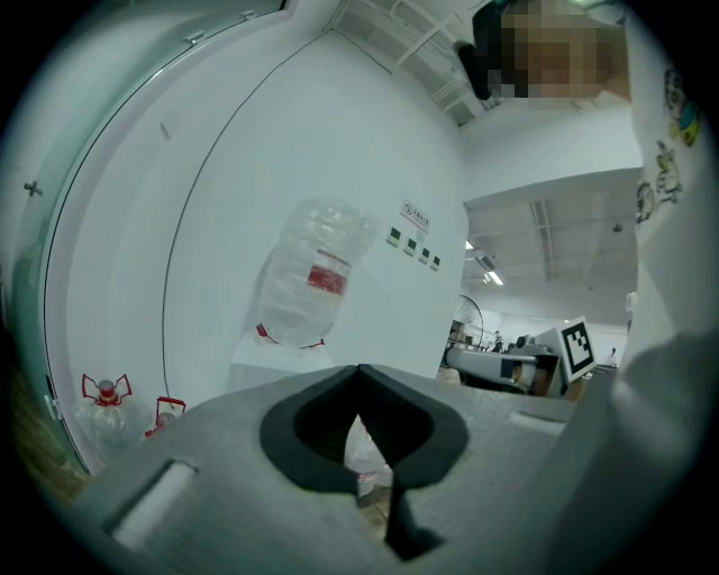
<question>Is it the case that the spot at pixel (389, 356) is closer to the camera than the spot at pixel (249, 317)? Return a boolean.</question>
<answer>false</answer>
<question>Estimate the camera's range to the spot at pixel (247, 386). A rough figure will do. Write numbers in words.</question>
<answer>thirty-three centimetres</answer>
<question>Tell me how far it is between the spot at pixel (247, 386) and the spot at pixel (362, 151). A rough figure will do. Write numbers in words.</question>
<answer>one hundred nine centimetres</answer>
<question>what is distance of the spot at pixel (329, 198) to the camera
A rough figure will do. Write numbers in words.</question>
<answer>forty-five centimetres</answer>
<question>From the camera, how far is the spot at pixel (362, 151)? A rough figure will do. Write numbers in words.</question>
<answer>seventy-six centimetres</answer>
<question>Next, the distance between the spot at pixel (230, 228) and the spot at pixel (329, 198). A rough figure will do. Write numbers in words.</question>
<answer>thirty-nine centimetres</answer>
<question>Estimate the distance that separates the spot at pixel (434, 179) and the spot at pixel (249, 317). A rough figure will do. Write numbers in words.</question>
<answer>one hundred forty-one centimetres</answer>
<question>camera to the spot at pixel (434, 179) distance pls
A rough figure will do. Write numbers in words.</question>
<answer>one hundred seven centimetres</answer>
